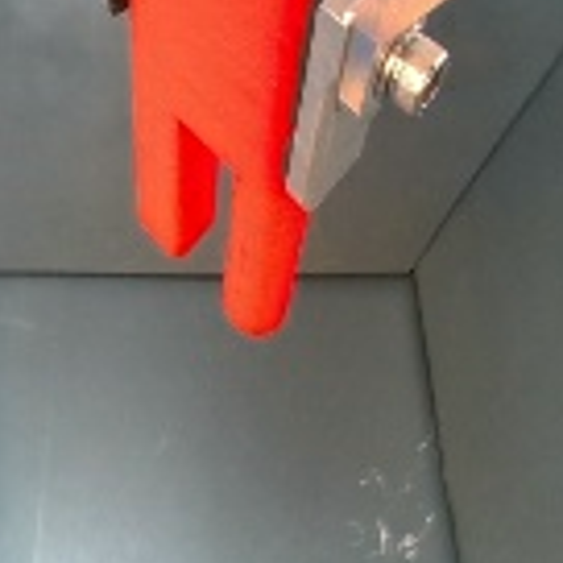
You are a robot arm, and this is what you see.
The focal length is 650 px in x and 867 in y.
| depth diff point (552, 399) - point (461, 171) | -6.0 cm |
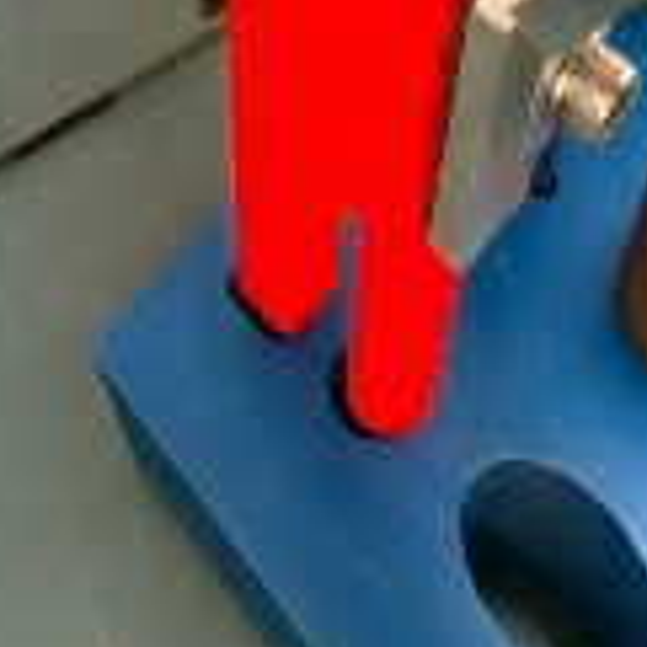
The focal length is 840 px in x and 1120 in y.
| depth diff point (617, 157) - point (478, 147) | 11.0 cm |
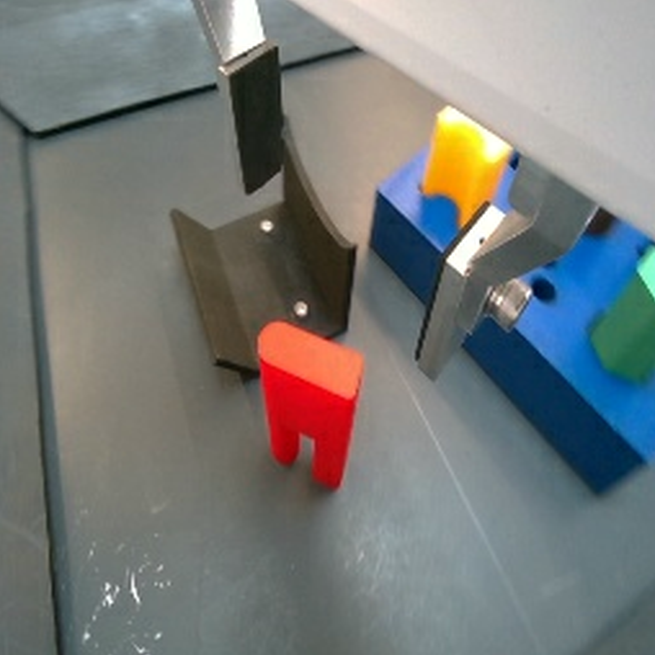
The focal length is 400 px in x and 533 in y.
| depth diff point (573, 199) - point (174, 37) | -35.5 cm |
